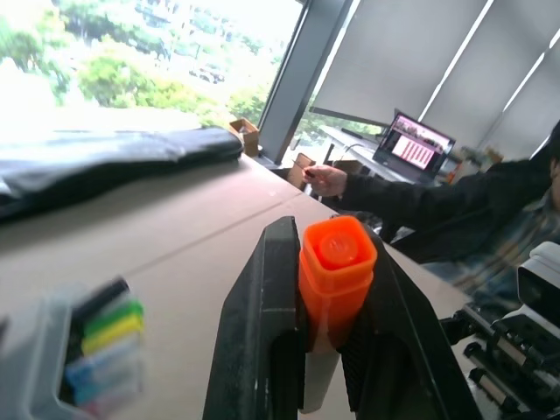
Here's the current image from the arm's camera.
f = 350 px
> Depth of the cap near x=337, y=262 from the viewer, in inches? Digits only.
2.4
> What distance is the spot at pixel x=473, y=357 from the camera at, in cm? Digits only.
21.9
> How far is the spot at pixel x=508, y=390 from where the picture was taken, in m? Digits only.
0.199
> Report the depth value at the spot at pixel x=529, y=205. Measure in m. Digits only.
0.815
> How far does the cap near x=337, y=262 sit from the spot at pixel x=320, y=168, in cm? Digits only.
77.0
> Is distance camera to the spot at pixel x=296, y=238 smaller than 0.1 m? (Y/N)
Y
